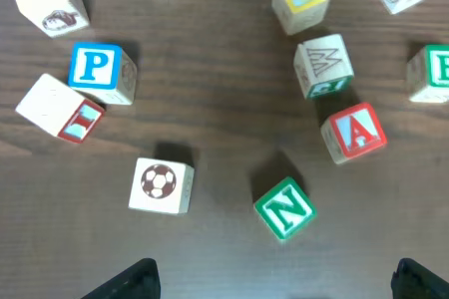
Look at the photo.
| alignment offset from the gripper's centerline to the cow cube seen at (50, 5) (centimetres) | left 14.4 / up 7.3 |
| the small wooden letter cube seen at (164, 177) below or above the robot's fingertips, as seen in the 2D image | above |
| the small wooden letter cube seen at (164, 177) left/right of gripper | left |
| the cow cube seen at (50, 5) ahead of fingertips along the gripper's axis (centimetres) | 16.0 |
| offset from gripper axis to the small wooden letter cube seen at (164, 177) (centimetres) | left 6.6 / down 2.2 |
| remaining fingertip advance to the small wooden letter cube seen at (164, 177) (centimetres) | 10.1 |
